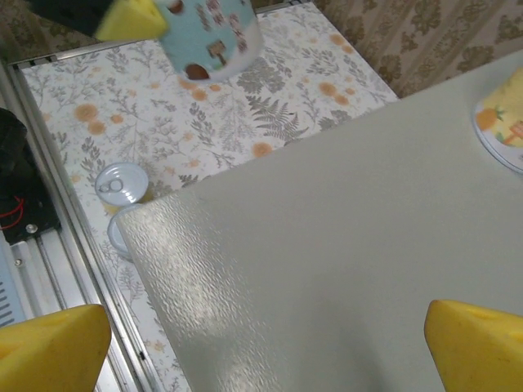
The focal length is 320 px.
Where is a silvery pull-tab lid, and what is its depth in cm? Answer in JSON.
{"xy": [122, 183], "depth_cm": 46.9}
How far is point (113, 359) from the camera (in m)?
0.420
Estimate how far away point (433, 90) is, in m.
0.242
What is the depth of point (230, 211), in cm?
16.7
